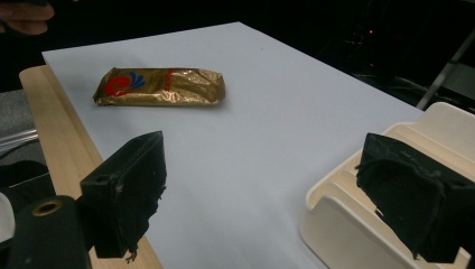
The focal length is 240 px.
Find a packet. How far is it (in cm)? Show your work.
Pixel: (163, 86)
Edges: (98, 86), (224, 86)
Apparent span = 224 - 98 = 126 px
Actual span: about 19.7 cm
Depth = focal length * actual span / apparent span = 240 * 19.7 / 126 = 37.5 cm
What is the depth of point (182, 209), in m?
0.253
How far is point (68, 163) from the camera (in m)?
0.299
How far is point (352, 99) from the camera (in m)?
0.456
